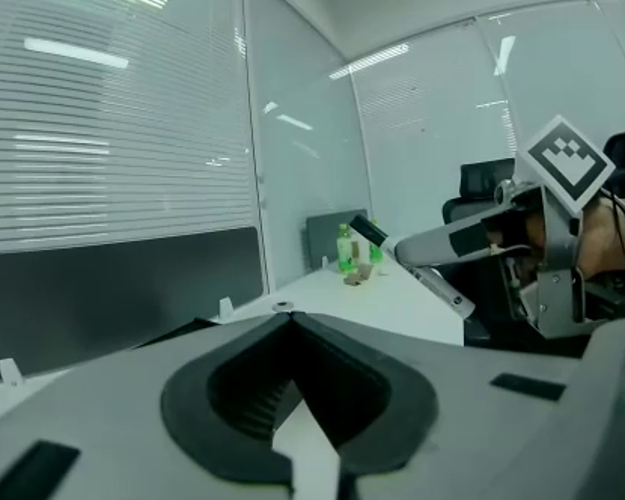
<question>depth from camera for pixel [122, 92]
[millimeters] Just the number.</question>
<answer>360</answer>
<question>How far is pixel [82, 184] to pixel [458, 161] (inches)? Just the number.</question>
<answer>78.5</answer>
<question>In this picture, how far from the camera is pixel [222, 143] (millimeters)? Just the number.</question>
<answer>640</answer>
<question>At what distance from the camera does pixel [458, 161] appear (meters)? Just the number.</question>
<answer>1.448</answer>
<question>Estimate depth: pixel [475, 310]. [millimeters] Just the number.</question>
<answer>183</answer>
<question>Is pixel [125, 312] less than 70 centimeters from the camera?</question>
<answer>Yep.</answer>
